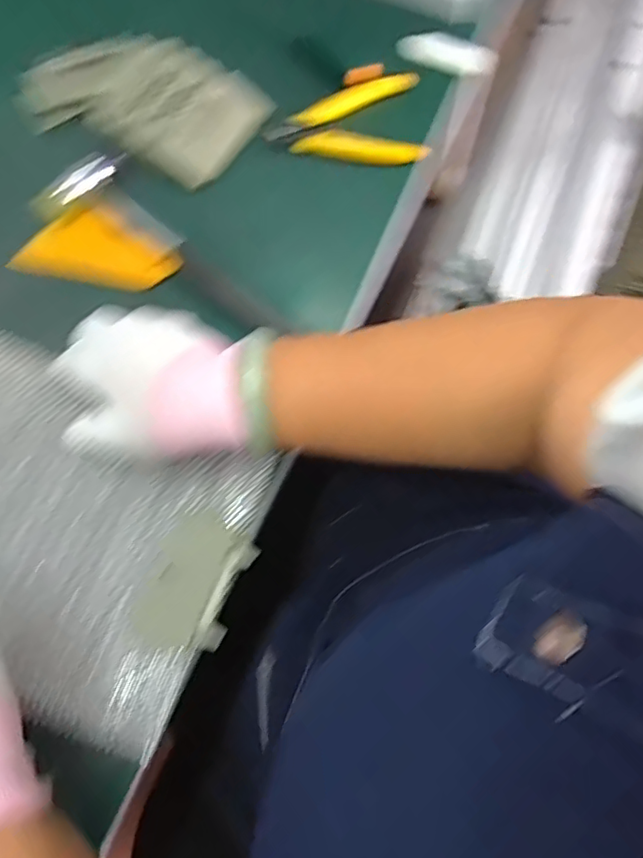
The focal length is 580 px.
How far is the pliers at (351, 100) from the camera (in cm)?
46.0
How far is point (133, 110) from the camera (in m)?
0.442
